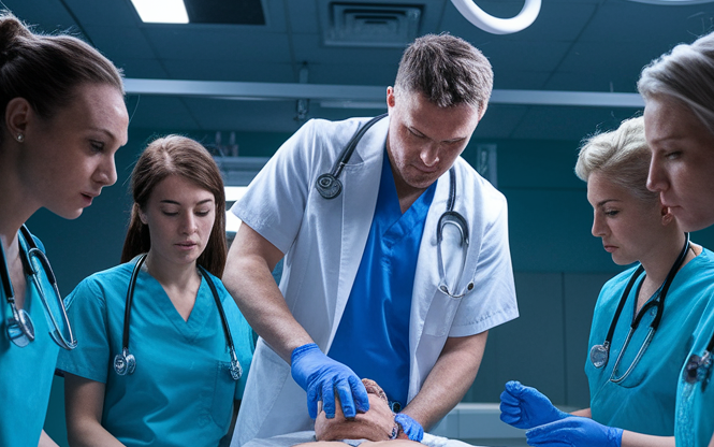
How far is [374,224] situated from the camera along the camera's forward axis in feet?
6.28

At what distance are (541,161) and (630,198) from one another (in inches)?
157

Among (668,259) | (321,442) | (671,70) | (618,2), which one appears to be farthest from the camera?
(618,2)

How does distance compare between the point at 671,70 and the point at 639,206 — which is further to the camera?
the point at 639,206

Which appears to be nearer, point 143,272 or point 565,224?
point 143,272

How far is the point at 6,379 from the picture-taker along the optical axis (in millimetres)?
1058

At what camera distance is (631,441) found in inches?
55.8

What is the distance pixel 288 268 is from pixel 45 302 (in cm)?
78

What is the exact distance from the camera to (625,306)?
71.8 inches

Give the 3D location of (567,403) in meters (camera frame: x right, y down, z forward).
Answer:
(1.43, 1.22, 5.04)

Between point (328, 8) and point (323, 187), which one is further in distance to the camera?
point (328, 8)

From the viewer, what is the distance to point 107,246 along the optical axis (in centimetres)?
546

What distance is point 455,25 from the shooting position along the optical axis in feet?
13.4

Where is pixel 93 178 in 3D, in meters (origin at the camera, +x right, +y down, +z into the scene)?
(-0.41, -0.07, 1.21)

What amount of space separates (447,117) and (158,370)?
36.7 inches

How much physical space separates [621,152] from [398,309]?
65cm

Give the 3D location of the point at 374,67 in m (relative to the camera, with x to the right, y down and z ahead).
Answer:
(0.11, -0.94, 4.68)

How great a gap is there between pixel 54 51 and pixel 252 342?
1.27 meters

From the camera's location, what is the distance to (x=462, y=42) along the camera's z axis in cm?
188

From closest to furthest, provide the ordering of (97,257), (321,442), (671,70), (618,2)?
(671,70) → (321,442) → (618,2) → (97,257)

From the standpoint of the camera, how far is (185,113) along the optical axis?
17.2ft

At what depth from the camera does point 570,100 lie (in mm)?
2820

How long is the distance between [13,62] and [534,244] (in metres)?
4.70
